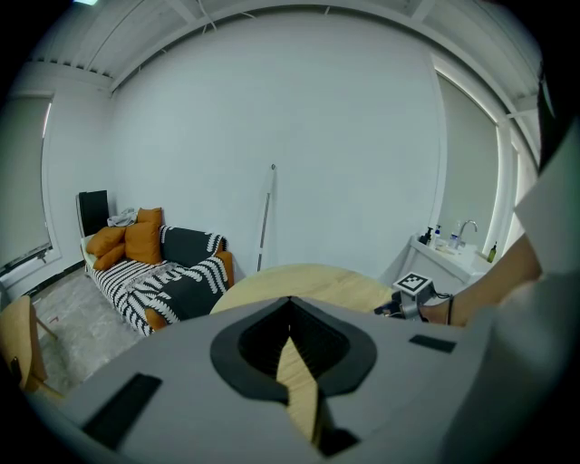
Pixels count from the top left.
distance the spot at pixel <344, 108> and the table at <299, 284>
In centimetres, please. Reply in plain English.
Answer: Roughly 97.7cm in a straight line.
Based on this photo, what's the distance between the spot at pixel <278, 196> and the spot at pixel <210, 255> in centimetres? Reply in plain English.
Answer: Around 62.5cm, point to point.
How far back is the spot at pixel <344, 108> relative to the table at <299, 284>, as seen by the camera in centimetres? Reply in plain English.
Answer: It's 17.4cm deeper.
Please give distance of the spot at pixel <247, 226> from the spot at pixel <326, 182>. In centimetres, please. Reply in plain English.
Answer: About 57.8cm, straight-line.
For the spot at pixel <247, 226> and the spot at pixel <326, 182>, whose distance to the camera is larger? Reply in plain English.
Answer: The spot at pixel <247, 226> lies farther out.
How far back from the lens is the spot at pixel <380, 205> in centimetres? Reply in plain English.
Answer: That's 76.3cm.
